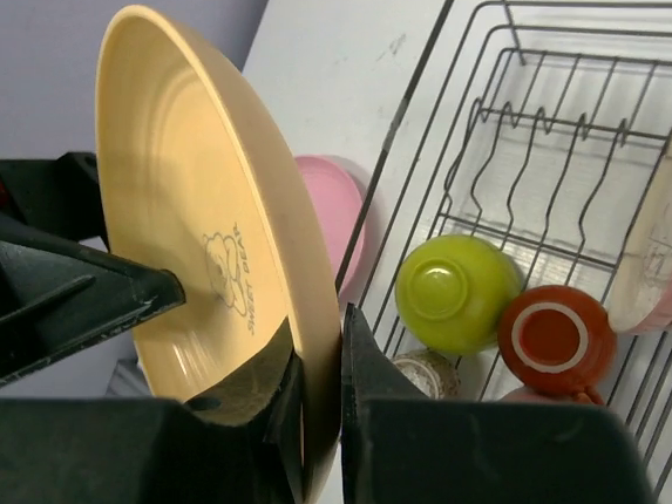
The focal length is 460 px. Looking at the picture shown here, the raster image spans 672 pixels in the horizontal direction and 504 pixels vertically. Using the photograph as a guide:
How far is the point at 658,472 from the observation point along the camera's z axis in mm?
337

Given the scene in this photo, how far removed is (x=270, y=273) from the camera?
16.2cm

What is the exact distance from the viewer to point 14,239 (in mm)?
183

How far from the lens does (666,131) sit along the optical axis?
0.372 metres

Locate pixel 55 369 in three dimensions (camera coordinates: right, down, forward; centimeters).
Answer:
(-40.0, 16.9, 65.7)

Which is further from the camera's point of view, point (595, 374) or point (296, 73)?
point (296, 73)

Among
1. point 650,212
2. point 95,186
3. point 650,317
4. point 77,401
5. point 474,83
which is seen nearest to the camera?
point 77,401

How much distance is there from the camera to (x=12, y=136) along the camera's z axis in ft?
1.758

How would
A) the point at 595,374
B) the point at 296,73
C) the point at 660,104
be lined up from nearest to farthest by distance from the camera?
the point at 595,374, the point at 660,104, the point at 296,73

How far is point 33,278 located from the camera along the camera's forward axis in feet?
0.618

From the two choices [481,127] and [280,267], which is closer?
[280,267]

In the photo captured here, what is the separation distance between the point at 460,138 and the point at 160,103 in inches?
13.74

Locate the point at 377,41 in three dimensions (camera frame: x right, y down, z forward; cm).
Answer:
(5.0, -25.4, 55.7)

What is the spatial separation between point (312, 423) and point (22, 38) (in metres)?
0.640

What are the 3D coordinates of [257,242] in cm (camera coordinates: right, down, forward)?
(-2.8, -0.3, 16.5)

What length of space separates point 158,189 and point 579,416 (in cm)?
22.4

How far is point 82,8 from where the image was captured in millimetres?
551

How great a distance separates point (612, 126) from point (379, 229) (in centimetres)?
24.0

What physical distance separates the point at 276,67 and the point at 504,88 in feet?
1.081

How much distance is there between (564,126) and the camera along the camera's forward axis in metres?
0.420

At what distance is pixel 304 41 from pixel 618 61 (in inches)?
15.21

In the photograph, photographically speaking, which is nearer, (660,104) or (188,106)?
(188,106)

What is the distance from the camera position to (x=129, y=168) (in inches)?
9.08
